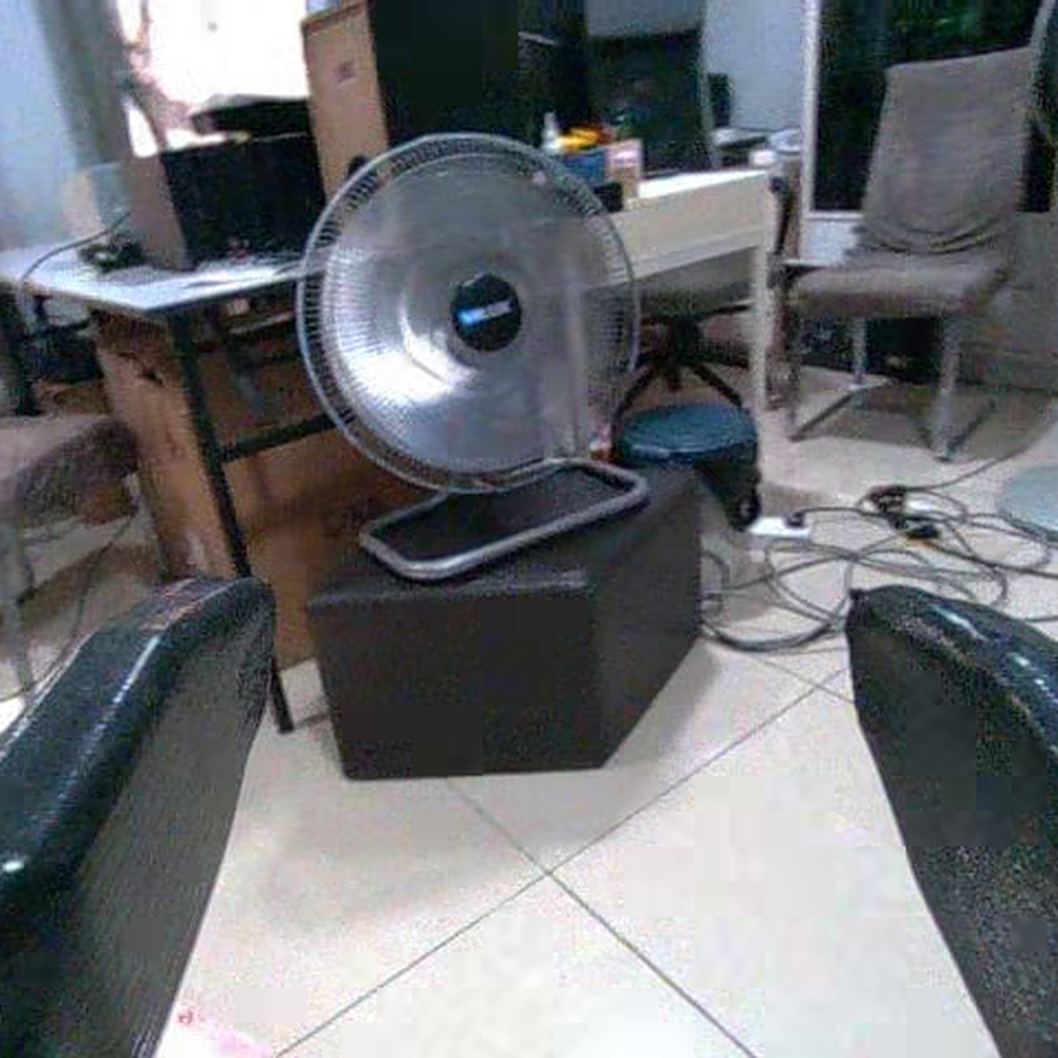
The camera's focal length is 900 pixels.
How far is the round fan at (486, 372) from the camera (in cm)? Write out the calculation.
Physical size ≈ 49.4 cm
Edge pixels: (415, 142), (538, 538)
Apparent size = √((538 − 415)² + (538 − 142)²) = 415 px
Depth = focal length × physical size / apparent size = 900 × 49.4 / 415 = 107.1 cm
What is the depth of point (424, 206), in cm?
105.7
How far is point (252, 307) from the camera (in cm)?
117.2
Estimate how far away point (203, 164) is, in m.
1.22
